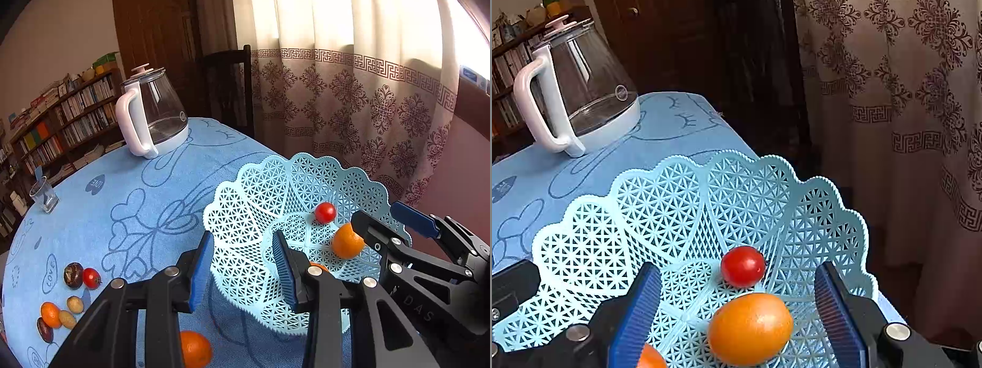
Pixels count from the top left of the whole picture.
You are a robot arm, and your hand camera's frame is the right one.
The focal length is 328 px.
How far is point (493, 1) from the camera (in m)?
1.40
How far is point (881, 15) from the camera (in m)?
0.67
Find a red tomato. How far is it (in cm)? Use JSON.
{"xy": [742, 266], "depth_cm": 19.4}
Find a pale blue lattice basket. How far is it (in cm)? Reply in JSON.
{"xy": [632, 221], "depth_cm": 24.3}
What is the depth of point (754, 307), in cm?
15.2
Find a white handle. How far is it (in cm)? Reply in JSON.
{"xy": [552, 95], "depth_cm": 39.1}
